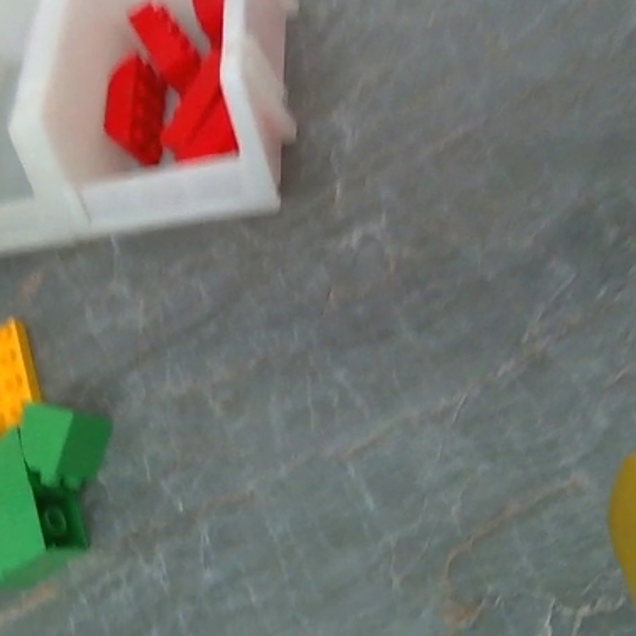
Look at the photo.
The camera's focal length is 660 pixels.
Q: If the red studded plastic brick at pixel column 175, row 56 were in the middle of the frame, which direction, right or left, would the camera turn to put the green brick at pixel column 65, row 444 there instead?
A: left
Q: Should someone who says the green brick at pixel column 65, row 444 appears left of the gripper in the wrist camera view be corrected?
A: no
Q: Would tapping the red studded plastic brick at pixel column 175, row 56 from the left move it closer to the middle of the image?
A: yes
